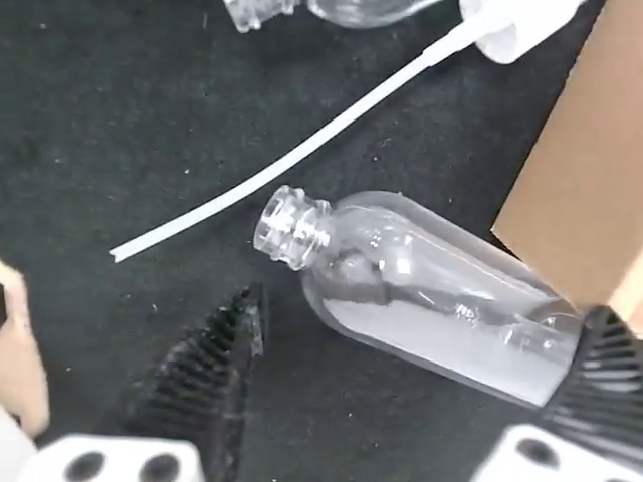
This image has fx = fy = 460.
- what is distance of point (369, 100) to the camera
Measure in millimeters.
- Point (369, 100) sits about 125 mm away.
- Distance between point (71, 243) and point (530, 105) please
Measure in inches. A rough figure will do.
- Close to 5 in.
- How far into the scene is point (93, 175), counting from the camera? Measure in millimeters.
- Approximately 122 mm.
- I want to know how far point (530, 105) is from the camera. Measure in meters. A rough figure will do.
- 0.13 m or so.
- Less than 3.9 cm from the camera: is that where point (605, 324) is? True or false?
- false
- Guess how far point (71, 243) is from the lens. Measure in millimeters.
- That's 129 mm.
